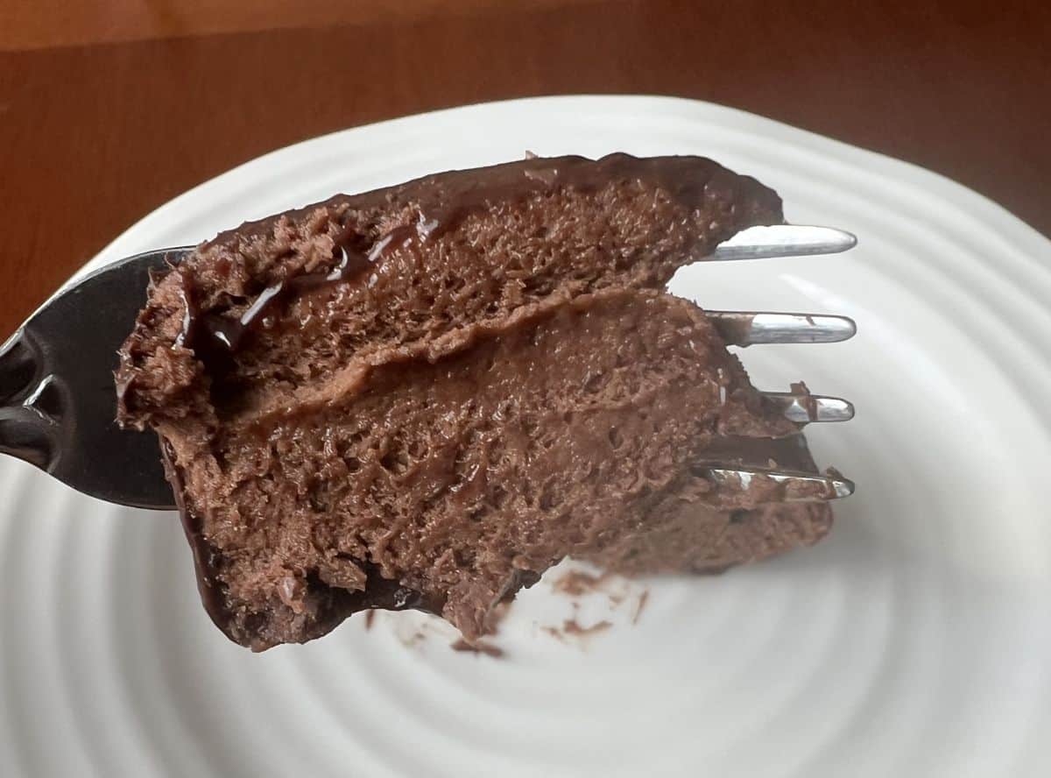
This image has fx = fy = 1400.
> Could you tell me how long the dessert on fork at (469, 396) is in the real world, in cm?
That's around 6.4 cm.
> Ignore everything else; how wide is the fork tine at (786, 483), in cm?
0.3 cm or so.
